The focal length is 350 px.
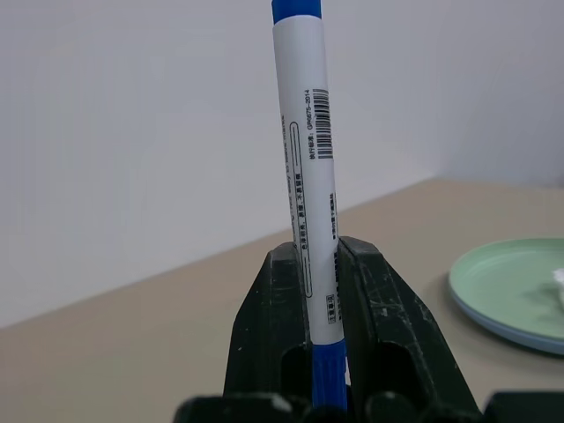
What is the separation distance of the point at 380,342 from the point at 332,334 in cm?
3.9

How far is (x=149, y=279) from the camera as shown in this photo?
59.6 centimetres

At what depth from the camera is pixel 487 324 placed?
1.055ft

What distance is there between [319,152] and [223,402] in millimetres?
62

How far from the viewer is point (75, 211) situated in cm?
57.1

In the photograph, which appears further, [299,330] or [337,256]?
[337,256]

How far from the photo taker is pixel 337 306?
98mm

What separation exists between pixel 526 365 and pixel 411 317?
30.5 centimetres

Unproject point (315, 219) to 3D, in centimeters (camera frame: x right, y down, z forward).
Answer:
(0.9, 0.2, 9.5)

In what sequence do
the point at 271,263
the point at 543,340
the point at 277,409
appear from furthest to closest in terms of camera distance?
1. the point at 543,340
2. the point at 271,263
3. the point at 277,409

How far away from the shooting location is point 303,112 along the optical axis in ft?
0.295

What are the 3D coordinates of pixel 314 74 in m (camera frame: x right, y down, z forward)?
(0.008, -0.035, 0.089)

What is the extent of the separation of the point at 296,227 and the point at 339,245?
0.013 m

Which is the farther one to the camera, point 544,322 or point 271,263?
point 544,322

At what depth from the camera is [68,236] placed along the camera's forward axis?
57.3 cm

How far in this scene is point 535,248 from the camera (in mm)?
436

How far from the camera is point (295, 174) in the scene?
93 mm

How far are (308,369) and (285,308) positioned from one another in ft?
0.037

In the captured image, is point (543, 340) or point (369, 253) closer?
point (369, 253)

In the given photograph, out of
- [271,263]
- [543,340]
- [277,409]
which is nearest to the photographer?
[277,409]

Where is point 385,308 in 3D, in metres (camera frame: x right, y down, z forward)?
(0.019, 0.018, 0.066)

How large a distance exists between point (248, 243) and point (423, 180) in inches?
20.43

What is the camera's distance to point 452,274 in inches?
15.58
